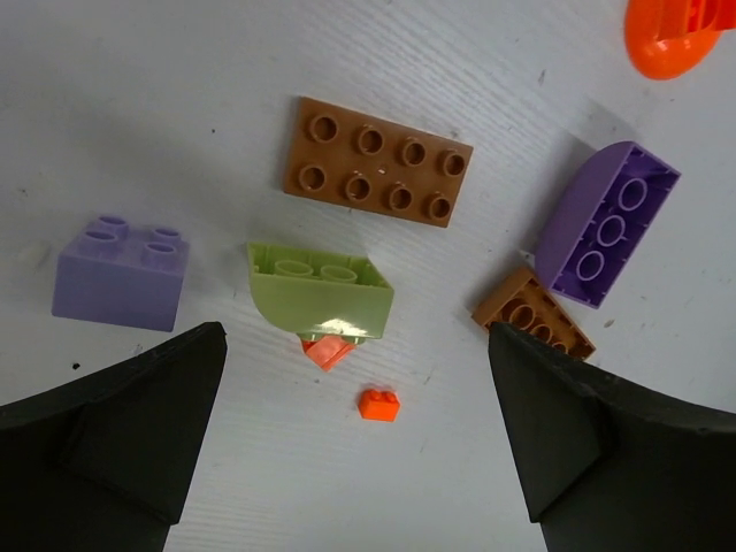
### Tell me how far into the scene the spot at pixel <314, 500> sits, measured from the camera.
8.7 in

### Need depth of the purple curved brick at <605, 222> from the camera.
7.2 in

### How far away does the brown plate at <377, 161> sit from the point where this was shot?
6.0 in

### Is the tiny red-orange brick at <378, 404> more than 18 in from where the picture was taken?
no

### Estimate how far from the lens the orange cone at <673, 32> is.
6.4 in

### I want to know how far the lilac square brick at <121, 271> is from the camera.
4.8 in

### depth from camera for the small brown brick at <533, 313>
7.8 in

### I want to know how far the lilac square brick at <121, 271> is from the brown plate at <377, 161>.
3.4 in

